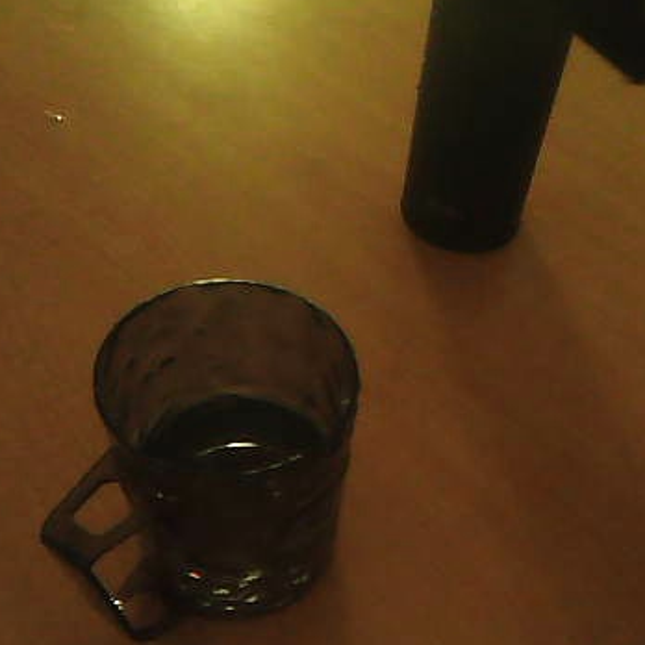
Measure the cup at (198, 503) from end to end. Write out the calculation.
Real size ≈ 12.9 cm
Edge pixels: (158, 630), (268, 284)
Size in the image = √((268 - 158)² + (630 - 284)²) = 363 px
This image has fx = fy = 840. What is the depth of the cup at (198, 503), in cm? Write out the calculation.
Distance from the camera = focal length × real size / size in the image = 840 × 12.9 / 363 = 29.9 cm
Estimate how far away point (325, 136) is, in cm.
48.3
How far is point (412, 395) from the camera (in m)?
0.377
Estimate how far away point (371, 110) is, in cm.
50.3
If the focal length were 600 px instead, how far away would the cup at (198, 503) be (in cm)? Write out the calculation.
Distance from the camera = focal length × real size / size in the image = 600 × 12.9 / 363 = 21.3 cm
